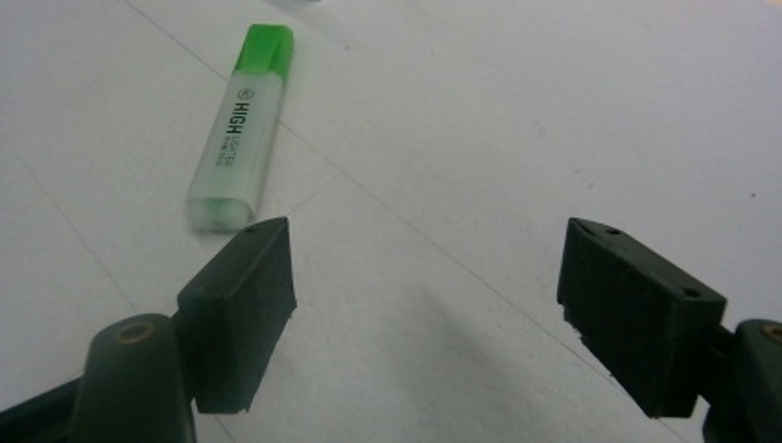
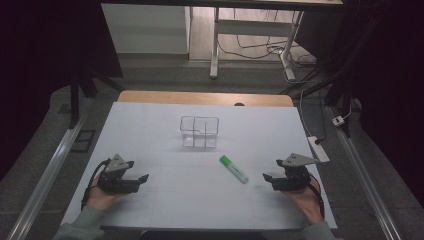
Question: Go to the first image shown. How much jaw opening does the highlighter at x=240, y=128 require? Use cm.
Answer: 2.5 centimeters.

